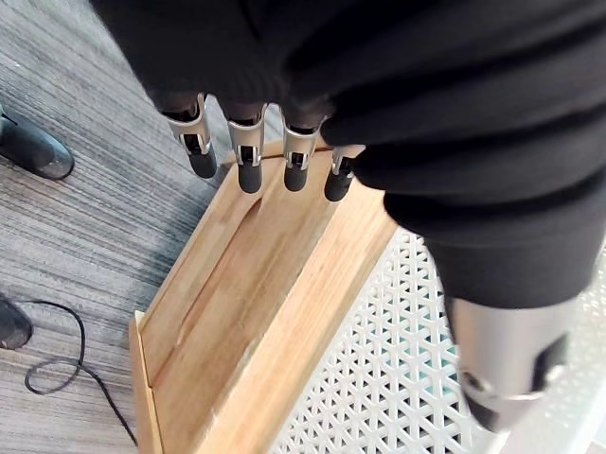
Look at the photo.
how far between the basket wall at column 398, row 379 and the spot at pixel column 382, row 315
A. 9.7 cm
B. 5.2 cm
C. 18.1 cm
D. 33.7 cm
B
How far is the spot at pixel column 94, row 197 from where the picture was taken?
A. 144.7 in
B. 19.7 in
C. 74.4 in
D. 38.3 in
B
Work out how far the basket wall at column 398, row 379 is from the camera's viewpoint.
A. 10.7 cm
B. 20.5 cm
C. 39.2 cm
B
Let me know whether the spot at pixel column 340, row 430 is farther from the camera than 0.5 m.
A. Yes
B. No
B
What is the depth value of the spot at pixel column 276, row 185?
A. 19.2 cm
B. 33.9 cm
B
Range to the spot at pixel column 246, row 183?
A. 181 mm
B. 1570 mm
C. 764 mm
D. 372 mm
A
